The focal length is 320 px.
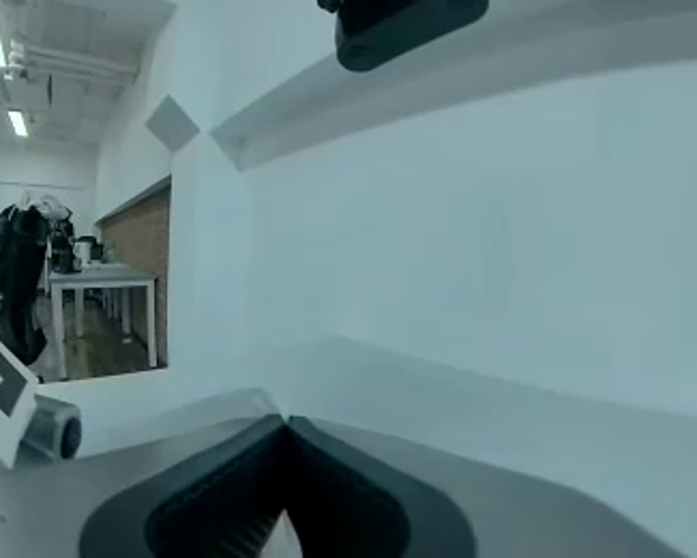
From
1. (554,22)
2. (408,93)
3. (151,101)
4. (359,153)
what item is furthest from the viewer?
(151,101)

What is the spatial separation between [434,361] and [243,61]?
1.208 metres

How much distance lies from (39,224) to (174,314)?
968mm

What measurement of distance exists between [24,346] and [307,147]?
1825 mm

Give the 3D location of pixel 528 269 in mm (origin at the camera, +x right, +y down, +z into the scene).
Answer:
(367, -16, 632)

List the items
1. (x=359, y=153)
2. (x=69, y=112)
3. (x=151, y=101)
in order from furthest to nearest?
(x=69, y=112), (x=151, y=101), (x=359, y=153)

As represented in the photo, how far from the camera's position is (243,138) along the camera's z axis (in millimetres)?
1327

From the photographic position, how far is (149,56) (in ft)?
7.514

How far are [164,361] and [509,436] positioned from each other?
2.489 m

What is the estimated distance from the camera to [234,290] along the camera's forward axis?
4.523 ft

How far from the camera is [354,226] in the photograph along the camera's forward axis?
93.4 cm

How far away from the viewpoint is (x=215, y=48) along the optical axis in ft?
3.910

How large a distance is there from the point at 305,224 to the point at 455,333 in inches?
23.84

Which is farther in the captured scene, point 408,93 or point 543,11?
point 408,93

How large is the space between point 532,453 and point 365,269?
1.969ft

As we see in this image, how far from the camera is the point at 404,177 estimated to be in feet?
2.679

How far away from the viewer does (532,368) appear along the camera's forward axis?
630 millimetres

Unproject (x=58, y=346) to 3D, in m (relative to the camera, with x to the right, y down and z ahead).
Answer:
(-2.158, 0.555, 1.859)

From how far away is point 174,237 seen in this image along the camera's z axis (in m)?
1.428

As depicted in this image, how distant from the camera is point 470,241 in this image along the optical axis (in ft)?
2.339

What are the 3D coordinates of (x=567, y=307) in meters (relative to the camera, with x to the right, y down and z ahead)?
(0.424, 0.059, 0.584)

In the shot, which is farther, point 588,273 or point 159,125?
point 159,125

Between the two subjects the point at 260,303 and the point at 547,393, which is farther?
the point at 260,303
